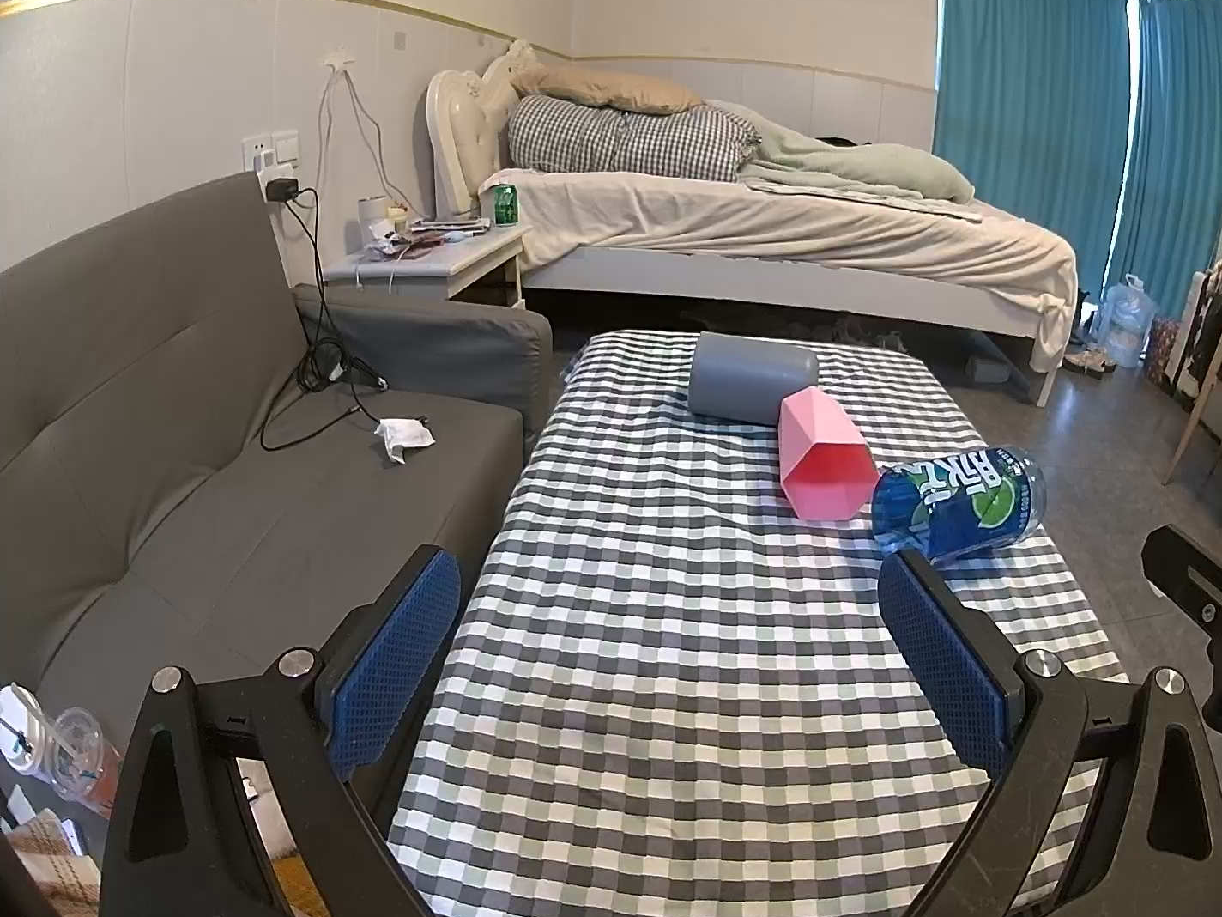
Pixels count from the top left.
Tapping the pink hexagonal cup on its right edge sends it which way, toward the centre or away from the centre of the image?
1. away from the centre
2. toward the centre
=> 2
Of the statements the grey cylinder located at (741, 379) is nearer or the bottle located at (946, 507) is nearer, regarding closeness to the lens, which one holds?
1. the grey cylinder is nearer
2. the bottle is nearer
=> 2
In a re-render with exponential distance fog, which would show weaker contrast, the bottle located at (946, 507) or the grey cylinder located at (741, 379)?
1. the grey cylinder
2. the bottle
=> 1
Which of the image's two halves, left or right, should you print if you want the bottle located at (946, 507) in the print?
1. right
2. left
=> 1
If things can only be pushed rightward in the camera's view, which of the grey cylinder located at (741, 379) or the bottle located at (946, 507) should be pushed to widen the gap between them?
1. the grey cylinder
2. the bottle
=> 2
